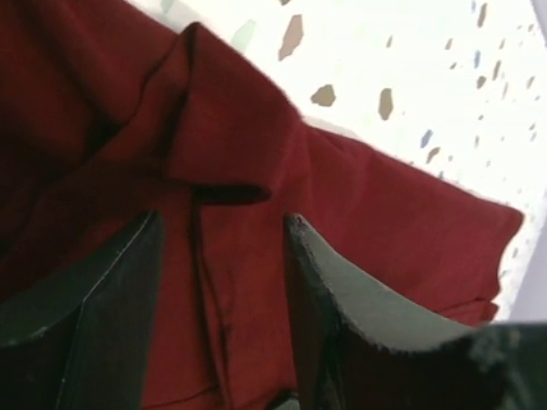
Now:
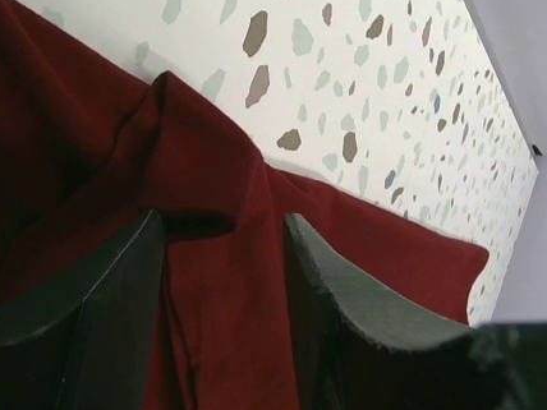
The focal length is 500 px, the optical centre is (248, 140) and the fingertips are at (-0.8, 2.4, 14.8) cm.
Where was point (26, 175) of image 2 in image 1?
[47, 130]
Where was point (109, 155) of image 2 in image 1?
[135, 111]
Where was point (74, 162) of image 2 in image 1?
[99, 116]
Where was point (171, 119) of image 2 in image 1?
[202, 79]
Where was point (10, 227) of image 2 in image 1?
[33, 186]
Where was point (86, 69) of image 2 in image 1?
[109, 17]
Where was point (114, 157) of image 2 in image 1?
[140, 115]
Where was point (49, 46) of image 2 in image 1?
out of view
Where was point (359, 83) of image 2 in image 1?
[397, 36]
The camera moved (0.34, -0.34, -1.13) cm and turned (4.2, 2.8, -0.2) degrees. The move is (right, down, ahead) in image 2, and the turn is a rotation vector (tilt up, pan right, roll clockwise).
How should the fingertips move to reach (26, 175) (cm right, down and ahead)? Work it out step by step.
In image 1: (47, 130)
Lens distortion: small
Corrected for the turn = (47, 130) rotated by (-4.2, -2.8, 0.2) degrees = (18, 166)
Shift in y = 166 − 175 = -9 px, too small to triangulate
Estimated depth ≈ 13.1 cm
Right of the camera = (x − centre x) × depth ÷ focal length = (26 − 248) × 13.1 ÷ 500 = -5.8 cm
Down from the camera = (y − centre y) × depth ÷ focal length = (175 − 140) × 13.1 ÷ 500 = 0.9 cm
Offset = (right, down, depth) − fingertips = (-5.8, 0.9, 13.1) − (-0.8, 2.4, 14.8) = (-5.0, -1.5, -1.7) cm
Between the fingers? no
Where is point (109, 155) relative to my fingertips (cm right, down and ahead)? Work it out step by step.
In image 1: (135, 111)
Lens distortion: small
Corrected for the turn = (135, 111) rotated by (-4.2, -2.8, 0.2) degrees = (109, 147)
Shift in y = 147 − 155 = -8 px, too small to triangulate
Estimated depth ≈ 15.0 cm
Right of the camera = (x − centre x) × depth ÷ focal length = (109 − 248) × 15.0 ÷ 500 = -4.2 cm
Down from the camera = (y − centre y) × depth ÷ focal length = (155 − 140) × 15.0 ÷ 500 = 0.5 cm
Offset = (right, down, depth) − fingertips = (-4.2, 0.5, 15.0) − (-0.8, 2.4, 14.8) = (-3.4, -1.9, 0.2) cm
Between the fingers? no
